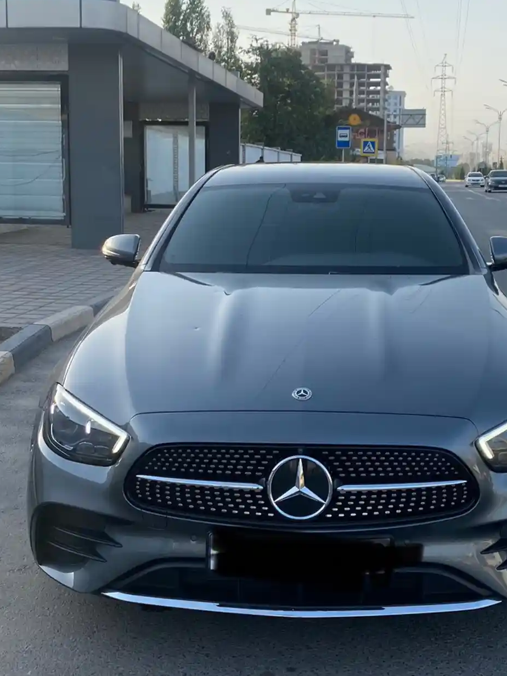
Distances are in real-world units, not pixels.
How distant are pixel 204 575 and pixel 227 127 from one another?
25126 millimetres

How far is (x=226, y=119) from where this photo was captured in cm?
2694

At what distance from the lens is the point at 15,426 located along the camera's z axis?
5469 mm

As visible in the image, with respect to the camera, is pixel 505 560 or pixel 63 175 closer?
pixel 505 560

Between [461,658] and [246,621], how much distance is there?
2.28ft

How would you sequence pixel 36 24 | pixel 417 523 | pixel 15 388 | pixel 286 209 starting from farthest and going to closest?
pixel 36 24
pixel 15 388
pixel 286 209
pixel 417 523

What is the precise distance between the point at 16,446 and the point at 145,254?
55.2 inches

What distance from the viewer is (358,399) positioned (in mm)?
2749

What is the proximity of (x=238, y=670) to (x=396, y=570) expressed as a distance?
1.96 feet

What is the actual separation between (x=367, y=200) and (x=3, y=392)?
2877mm

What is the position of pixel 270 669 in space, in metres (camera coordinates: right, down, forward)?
(0.05, 0.97, 2.86)

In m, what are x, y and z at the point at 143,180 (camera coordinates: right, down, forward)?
(-2.81, -4.04, 24.79)

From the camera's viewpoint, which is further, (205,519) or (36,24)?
(36,24)

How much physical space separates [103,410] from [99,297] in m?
6.90

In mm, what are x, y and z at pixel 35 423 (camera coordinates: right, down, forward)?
(-710, 279, 3203)

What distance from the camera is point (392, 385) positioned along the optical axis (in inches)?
111

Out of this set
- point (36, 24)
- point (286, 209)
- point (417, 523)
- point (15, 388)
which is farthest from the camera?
point (36, 24)

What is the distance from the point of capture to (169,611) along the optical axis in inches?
125

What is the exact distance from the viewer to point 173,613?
10.4 feet

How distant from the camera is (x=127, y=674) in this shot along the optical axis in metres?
2.85

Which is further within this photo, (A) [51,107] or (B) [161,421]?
(A) [51,107]

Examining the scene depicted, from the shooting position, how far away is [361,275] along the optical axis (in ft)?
13.1

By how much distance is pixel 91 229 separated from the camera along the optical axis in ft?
50.7
